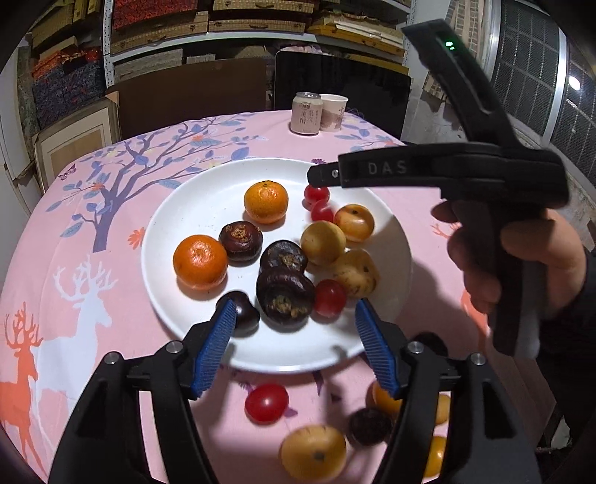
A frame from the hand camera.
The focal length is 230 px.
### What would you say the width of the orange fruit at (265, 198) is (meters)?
Looks like 0.045 m.

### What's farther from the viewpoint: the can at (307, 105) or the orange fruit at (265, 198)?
I'd go with the can.

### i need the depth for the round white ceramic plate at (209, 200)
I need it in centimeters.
Its depth is about 25.6 cm.

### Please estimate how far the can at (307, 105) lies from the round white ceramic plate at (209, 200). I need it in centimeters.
~30.7 cm

